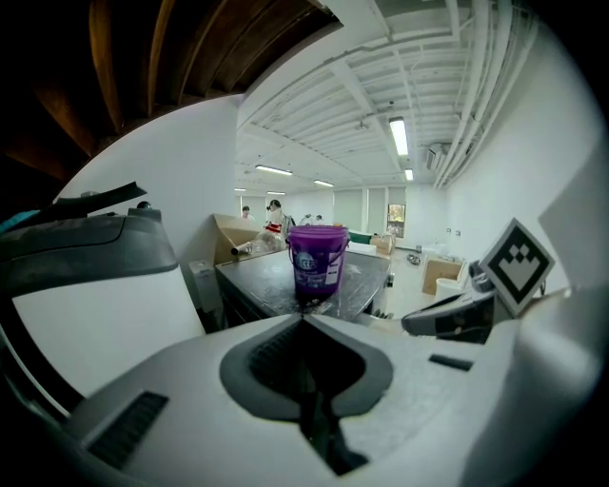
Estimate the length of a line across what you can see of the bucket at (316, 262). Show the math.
True span ~ 12.7 cm
Edges: (291, 262), (343, 262)
Span in pixels = 343 - 291 = 52 px
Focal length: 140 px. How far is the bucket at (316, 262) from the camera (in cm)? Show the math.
Depth = focal length * true span / span in pixels = 140 * 12.7 / 52 = 34.2 cm
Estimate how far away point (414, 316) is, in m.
0.145
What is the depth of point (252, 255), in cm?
82.9
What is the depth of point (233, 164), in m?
1.344
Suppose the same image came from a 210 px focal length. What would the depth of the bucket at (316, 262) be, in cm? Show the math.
Depth = focal length * true span / span in pixels = 210 * 12.7 / 52 = 51.3 cm
